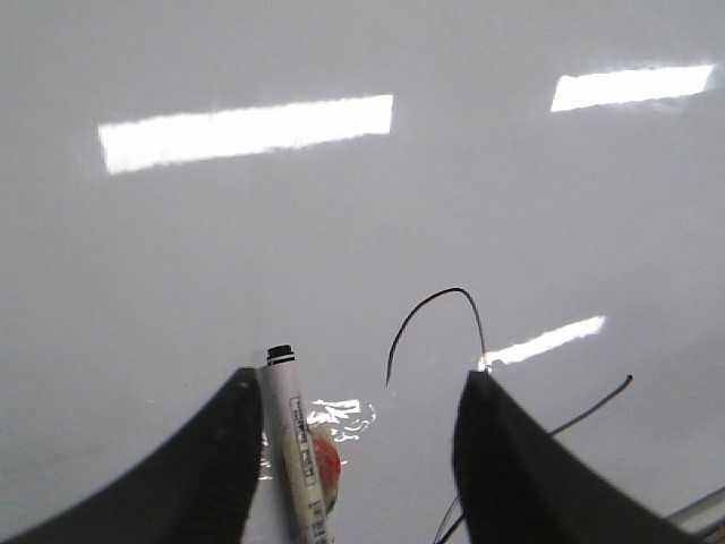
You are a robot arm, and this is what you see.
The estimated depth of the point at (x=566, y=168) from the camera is 44 cm.
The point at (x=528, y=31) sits 46 cm from the camera.
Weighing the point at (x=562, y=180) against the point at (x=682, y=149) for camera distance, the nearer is the point at (x=562, y=180).
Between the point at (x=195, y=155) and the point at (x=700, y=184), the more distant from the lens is the point at (x=700, y=184).
